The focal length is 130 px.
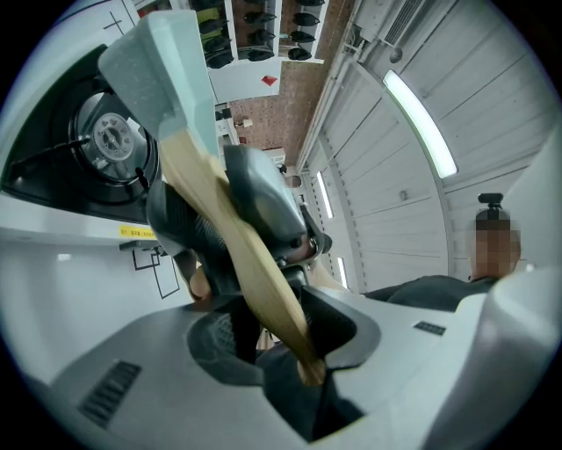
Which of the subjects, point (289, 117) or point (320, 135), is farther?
point (320, 135)

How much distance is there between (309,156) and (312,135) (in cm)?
93.6

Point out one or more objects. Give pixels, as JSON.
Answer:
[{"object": "stove burner", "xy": [110, 136]}]

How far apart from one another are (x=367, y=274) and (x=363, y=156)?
94.76 inches

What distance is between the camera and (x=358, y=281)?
8.616ft

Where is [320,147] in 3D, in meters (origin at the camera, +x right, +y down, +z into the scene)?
(1.009, -2.044, 3.119)

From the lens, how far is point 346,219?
107.98 inches

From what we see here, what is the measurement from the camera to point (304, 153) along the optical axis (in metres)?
3.561

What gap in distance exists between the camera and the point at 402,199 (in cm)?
146.0

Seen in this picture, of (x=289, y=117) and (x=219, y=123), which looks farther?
(x=289, y=117)

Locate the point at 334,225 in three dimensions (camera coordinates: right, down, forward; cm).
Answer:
(144.8, 1.7, 351.1)

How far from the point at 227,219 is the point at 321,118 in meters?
3.131

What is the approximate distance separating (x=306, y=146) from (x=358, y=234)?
8.590 ft

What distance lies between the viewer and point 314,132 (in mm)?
2652

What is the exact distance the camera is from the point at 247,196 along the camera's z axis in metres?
0.076

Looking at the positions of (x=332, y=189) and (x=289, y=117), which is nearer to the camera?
(x=289, y=117)

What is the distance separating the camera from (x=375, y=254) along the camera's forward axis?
2210mm

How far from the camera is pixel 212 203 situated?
3.14 inches
